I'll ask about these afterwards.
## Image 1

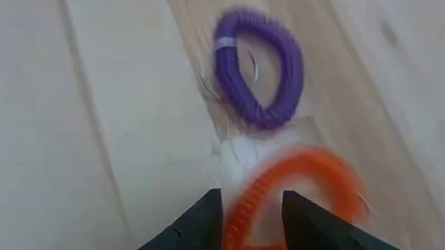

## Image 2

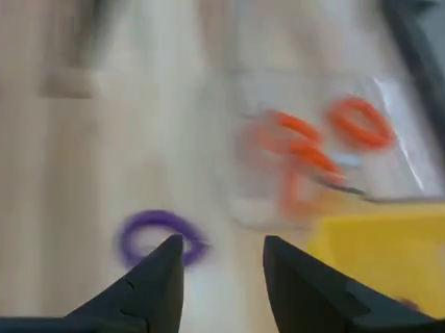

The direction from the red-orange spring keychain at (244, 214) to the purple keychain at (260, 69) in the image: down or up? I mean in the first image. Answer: Up.
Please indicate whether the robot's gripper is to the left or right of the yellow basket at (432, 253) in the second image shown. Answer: Left.
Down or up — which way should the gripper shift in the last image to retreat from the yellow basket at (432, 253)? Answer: Up.
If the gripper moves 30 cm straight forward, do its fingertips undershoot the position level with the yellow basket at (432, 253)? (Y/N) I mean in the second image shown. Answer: N.
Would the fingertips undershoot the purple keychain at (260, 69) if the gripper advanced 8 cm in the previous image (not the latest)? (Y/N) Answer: N.
